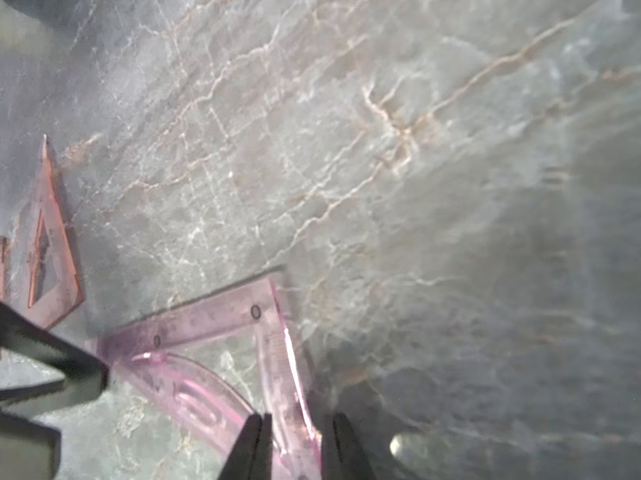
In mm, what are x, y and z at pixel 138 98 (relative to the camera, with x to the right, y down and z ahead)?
(-74, -53, 141)

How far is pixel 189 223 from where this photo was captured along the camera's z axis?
12.8cm

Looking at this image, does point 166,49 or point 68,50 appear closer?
point 166,49

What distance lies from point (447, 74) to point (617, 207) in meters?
0.042

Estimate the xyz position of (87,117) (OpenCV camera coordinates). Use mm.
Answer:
(-108, -53, 160)

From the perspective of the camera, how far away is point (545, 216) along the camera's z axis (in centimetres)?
7.7

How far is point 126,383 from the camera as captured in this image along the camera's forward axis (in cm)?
14.9

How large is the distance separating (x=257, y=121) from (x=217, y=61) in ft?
0.090

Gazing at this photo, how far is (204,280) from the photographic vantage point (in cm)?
12.5

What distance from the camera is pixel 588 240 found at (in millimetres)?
74

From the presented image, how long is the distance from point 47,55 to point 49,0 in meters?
0.026

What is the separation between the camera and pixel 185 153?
128 mm

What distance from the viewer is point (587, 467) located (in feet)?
0.249

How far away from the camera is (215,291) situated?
122mm

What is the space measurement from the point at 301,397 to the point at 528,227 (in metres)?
0.071

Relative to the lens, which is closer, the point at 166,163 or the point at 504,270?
the point at 504,270

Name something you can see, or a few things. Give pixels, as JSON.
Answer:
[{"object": "pink transparent triangular ruler", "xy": [197, 330]}]
